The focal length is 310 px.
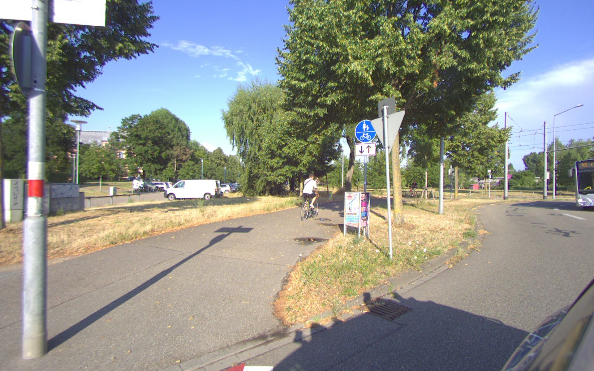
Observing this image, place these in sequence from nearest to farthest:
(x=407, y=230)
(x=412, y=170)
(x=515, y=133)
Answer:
(x=407, y=230), (x=515, y=133), (x=412, y=170)

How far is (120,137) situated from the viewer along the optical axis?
6848cm

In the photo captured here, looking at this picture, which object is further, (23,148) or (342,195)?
(23,148)

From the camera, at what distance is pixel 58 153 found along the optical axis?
59679mm

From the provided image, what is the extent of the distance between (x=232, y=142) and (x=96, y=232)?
20942 mm

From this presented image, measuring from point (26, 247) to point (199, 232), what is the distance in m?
3.67

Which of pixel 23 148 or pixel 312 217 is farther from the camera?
pixel 23 148

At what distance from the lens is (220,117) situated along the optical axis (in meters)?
27.4

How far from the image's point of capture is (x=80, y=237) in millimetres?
7253

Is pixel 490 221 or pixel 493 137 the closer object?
pixel 490 221

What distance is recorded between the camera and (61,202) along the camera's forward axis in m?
12.2

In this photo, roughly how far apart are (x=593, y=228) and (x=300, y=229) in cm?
979

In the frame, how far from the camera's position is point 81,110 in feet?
30.7

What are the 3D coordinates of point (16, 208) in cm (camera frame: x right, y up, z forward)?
(-929, -86, 1032)

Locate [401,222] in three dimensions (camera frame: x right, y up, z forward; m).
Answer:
(3.67, -1.32, 10.39)

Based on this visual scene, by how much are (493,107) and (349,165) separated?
1354 cm

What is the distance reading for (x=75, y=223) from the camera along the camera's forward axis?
32.3 ft

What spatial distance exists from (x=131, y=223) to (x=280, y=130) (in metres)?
14.0

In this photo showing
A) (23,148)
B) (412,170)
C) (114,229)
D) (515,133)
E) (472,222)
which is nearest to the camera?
(114,229)

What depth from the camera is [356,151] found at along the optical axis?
852 centimetres

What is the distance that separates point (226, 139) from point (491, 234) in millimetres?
23018

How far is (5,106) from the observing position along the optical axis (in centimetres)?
825

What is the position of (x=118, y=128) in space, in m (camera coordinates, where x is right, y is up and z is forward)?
(-38.22, 11.36, 67.19)
